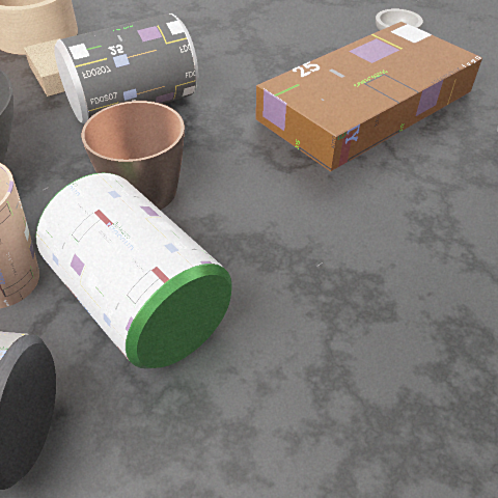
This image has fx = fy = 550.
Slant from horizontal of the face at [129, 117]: 82 deg
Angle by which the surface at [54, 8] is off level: 89 deg
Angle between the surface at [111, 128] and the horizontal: 82 deg
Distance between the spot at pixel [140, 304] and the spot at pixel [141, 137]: 20 cm
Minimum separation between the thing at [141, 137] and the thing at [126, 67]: 5 cm
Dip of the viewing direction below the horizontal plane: 48 deg
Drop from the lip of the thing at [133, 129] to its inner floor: 6 cm
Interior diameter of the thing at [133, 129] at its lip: 7 cm
